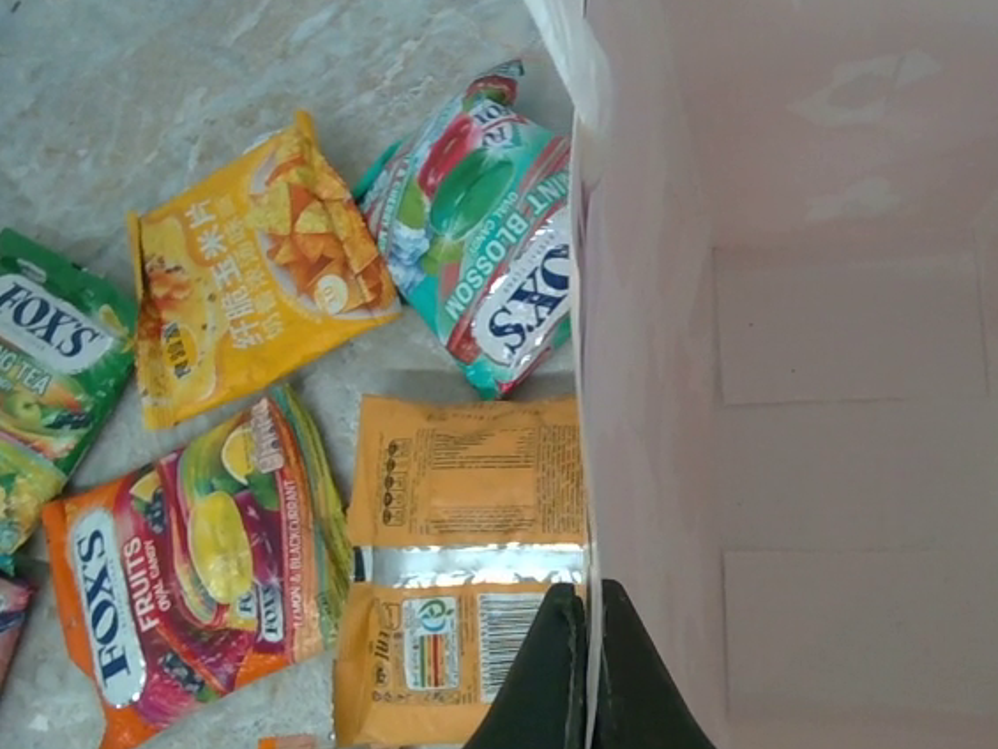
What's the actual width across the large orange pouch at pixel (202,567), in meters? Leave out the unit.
0.161
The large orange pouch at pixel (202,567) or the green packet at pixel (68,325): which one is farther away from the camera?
green packet
